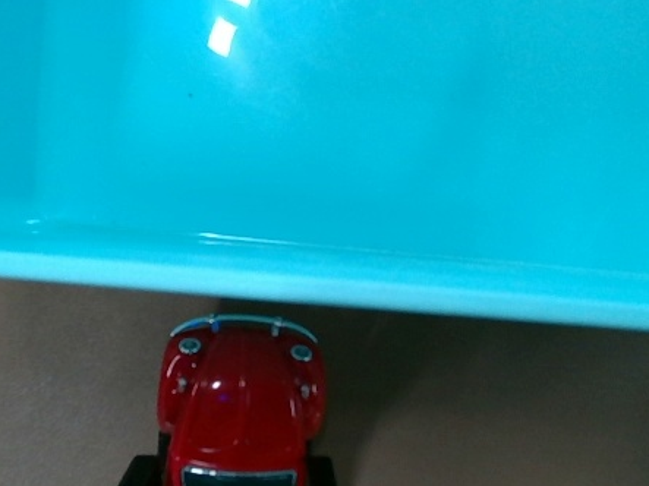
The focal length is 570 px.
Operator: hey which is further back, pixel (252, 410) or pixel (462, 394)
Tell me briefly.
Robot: Probably pixel (462, 394).
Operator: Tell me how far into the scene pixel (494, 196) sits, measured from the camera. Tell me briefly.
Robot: Roughly 19.5 cm.
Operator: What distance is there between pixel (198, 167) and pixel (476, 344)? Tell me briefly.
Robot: Somewhere around 11.0 cm.
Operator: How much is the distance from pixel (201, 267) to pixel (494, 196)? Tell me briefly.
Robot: That's roughly 13.1 cm.
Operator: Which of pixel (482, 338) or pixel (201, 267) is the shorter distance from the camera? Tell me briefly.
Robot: The closer one is pixel (201, 267).
